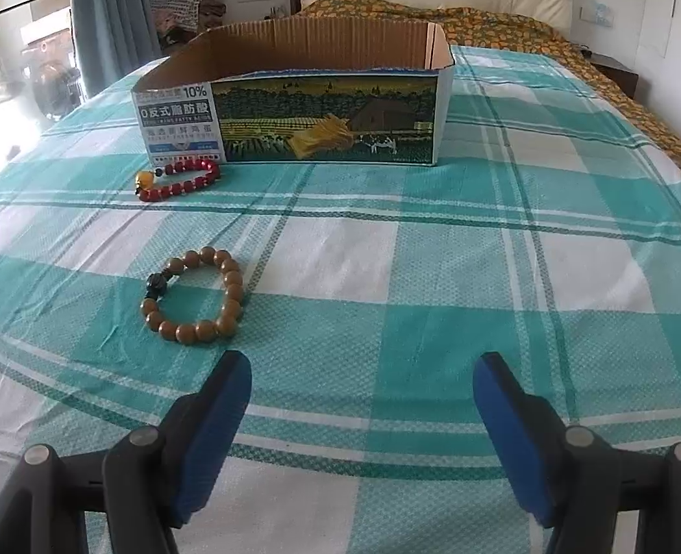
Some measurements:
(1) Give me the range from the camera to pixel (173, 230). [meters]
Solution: It's about 0.28 m away.
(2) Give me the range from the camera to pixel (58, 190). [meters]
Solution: It's about 0.34 m away.
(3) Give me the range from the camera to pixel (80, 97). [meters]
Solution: It's about 1.55 m away.
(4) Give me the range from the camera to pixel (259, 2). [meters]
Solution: It's about 2.12 m away.
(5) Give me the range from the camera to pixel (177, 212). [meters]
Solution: It's about 0.29 m away.
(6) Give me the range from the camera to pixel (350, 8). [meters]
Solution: It's about 1.78 m away.
